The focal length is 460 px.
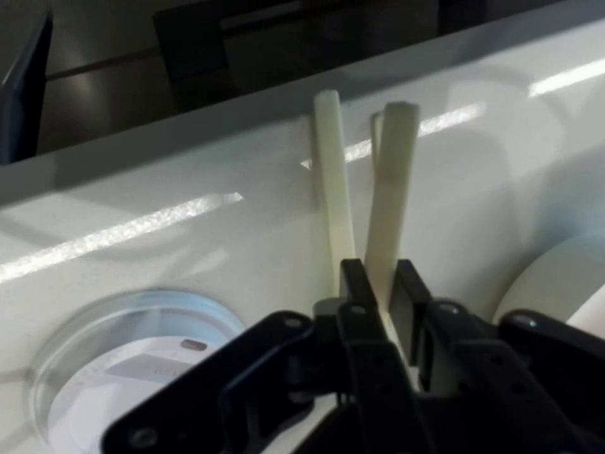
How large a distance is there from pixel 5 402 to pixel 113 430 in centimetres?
12.9

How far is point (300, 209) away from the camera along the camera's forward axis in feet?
0.63

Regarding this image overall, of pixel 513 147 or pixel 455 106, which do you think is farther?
pixel 513 147

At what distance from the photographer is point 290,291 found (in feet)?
0.70

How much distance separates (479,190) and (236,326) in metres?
0.14

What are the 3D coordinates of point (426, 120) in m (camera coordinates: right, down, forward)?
(0.053, -0.045, 0.197)

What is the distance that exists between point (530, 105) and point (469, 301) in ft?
0.38

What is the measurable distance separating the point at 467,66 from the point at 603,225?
167 millimetres

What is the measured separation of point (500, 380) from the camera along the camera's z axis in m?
0.09

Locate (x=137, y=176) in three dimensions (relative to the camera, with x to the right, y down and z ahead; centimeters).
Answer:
(-5.7, -1.7, 15.8)

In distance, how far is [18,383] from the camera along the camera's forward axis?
179 mm

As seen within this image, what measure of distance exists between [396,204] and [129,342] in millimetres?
109

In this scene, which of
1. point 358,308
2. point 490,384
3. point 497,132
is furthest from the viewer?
point 497,132

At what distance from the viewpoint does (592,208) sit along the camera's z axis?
27.6cm

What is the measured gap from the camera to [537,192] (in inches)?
9.81

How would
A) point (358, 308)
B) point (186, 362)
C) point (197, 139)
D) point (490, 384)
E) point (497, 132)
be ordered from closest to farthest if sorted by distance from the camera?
point (490, 384) < point (358, 308) < point (197, 139) < point (186, 362) < point (497, 132)

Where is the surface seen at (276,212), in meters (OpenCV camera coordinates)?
(-0.011, -0.006, 0.189)

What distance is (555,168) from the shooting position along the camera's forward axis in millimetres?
246

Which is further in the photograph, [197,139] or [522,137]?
[522,137]

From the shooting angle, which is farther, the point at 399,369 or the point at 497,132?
the point at 497,132

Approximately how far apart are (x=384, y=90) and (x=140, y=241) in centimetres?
11.0

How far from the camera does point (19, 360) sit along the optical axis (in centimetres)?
17.4

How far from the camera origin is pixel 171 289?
0.610 feet
